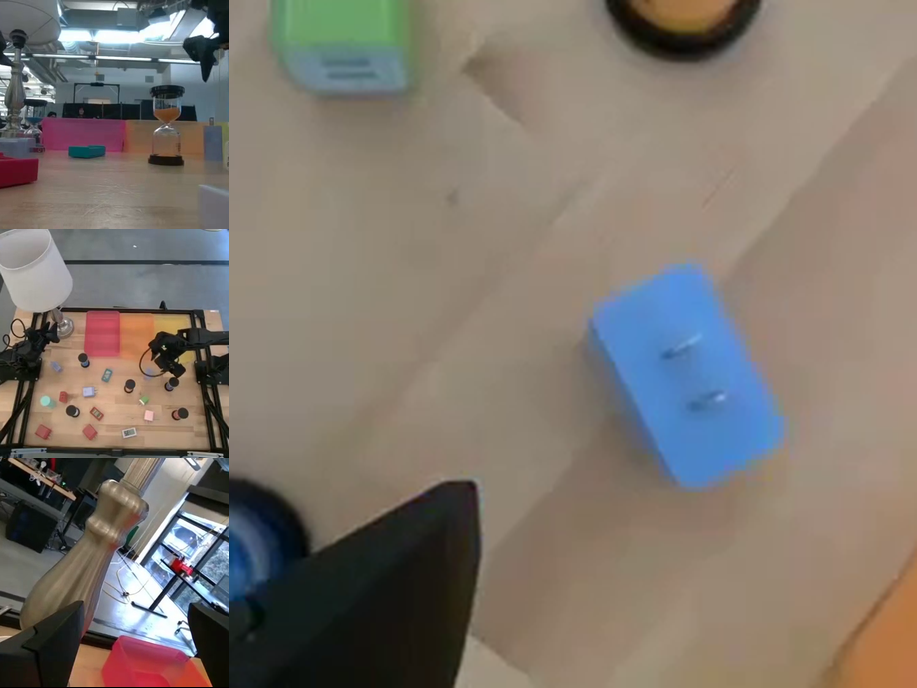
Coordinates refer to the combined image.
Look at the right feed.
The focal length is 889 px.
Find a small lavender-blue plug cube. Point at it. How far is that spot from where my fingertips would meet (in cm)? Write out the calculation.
Where the fingertips would meet: at (739, 522), depth ~ 10.9 cm
Small lavender-blue plug cube: at (687, 393), depth ~ 19.7 cm
Ahead = object depth - fingertip depth = 19.7 - 10.9 = 8.8 cm
Right of the fingertips ~ -0.3 cm
Down from the fingertips ~ -1.4 cm
Straight-line distance = sqrt(ahead**2 + right**2 + down**2) = sqrt(8.8**2 + (-0.3)**2 + (-1.4)**2) = 8.9 cm
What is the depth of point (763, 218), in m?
0.26
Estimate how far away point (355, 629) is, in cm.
7.4
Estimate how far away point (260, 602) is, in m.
0.07
